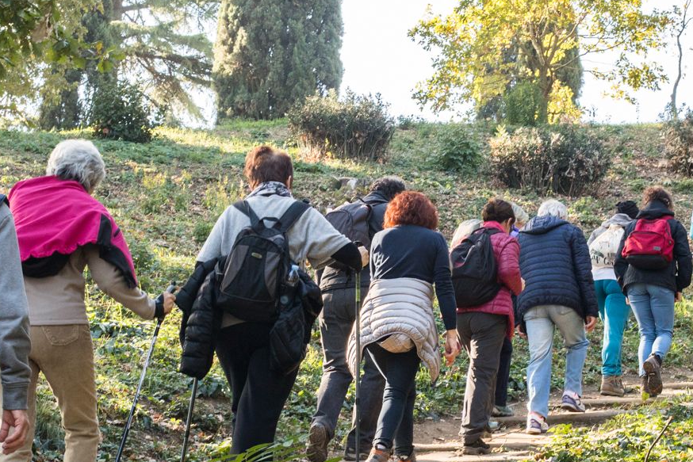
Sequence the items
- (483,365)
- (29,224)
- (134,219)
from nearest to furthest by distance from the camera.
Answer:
(29,224) < (483,365) < (134,219)

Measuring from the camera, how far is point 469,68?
31860 millimetres

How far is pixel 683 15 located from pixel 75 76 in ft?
58.4

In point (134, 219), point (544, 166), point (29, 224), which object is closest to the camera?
point (29, 224)

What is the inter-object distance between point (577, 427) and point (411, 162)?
41.0 feet

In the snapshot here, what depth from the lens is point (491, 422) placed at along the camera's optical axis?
378 inches

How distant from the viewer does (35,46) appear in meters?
6.19

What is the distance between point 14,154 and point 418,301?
12498mm

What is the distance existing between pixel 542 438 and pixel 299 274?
327cm

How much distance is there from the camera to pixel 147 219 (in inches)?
621

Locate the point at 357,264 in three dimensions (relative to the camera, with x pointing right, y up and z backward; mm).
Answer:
(65, -201, -7266)

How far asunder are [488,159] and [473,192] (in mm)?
1754

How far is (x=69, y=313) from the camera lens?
19.8 ft

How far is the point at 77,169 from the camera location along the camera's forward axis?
247 inches

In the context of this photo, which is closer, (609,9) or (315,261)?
(315,261)

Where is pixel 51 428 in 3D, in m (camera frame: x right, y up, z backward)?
(-2.13, -1.43, -8.79)

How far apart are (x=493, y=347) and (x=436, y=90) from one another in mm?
24170

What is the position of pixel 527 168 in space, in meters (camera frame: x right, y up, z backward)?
(2.96, 1.02, -19.83)

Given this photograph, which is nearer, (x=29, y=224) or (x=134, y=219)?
(x=29, y=224)

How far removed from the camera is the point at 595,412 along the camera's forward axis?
32.7 feet

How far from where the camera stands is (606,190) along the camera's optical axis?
19835 millimetres

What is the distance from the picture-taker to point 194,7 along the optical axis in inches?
1556

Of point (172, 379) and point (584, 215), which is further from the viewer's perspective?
point (584, 215)
